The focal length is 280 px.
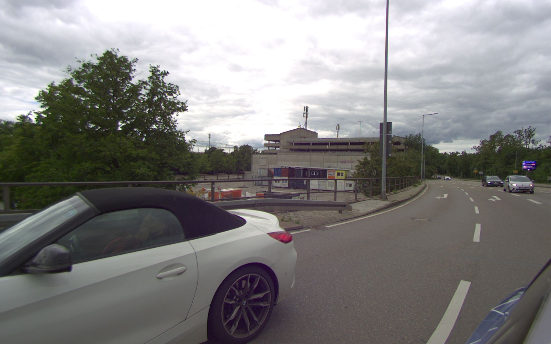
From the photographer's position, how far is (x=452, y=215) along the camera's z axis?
10292mm

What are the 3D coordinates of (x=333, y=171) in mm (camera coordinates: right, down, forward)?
(16996, 654, 78821)

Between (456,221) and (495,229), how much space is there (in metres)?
1.34

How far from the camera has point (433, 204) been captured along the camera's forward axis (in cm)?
1406

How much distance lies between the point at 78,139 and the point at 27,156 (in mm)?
9618

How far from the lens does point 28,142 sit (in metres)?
19.0

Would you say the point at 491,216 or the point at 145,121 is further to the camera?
the point at 145,121

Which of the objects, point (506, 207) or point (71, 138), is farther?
point (71, 138)

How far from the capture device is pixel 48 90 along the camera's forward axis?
20631 millimetres

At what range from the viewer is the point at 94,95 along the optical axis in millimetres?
15314

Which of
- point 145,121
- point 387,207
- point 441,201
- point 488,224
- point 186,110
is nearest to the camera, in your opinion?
point 488,224

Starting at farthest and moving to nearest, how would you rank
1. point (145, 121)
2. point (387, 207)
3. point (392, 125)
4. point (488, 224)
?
point (145, 121) > point (392, 125) > point (387, 207) > point (488, 224)

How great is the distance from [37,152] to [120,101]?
840 cm

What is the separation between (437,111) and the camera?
154 feet

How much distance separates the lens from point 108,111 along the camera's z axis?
16.2 metres

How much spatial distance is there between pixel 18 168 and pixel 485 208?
87.5ft

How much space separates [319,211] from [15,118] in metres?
22.2

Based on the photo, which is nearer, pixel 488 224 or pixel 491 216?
pixel 488 224

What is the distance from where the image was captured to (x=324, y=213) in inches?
376

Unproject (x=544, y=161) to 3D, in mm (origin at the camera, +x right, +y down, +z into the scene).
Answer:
(63861, -1558, 66795)

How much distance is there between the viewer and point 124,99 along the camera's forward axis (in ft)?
54.7

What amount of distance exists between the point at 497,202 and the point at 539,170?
2855 inches

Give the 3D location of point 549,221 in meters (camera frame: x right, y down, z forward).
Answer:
(8.89, 1.62, 9.13)
